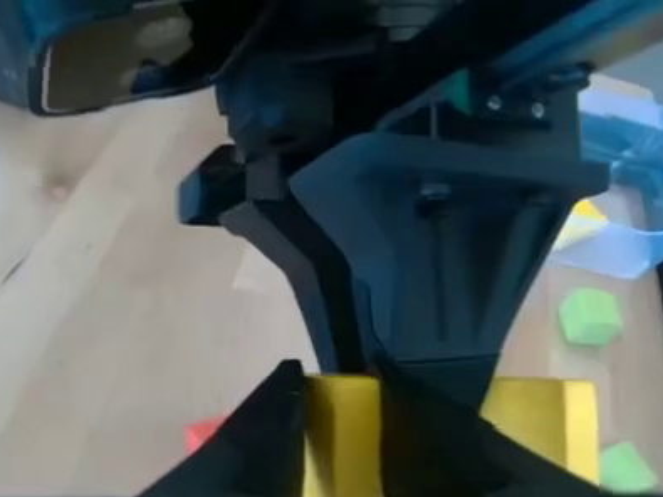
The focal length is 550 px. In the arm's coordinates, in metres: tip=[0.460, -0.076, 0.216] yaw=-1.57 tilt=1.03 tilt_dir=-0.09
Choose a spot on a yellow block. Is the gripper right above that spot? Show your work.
Yellow block: at (344, 496)
Going straight down, the gripper lands at: (340, 394)
Error right in the picture ≈ 0.001 m
Error up in the picture ≈ -0.020 m
Picture right, in the arm's axes = (cos(yaw), sin(yaw)) = (cos(-1.57), sin(-1.57)) = (0.001, -1.000)
Picture up, in the arm's axes = (-sin(yaw), cos(yaw)) = (1.000, 0.001)
Move = error right * picture right + error up * picture up = 0.001 * (0.001, -1.000) + (-0.020) * (1.000, 0.001) = (-0.020, -0.001) m
Target = tip + move = (0.460, -0.076) + (-0.020, -0.001) = (0.440, -0.077) m
Length of the move = sqrt((-0.020)^2 + (-0.001)^2) = 0.02002 m
Lined up (within 0.02 m)? 0.02002 >= 0.02, so no
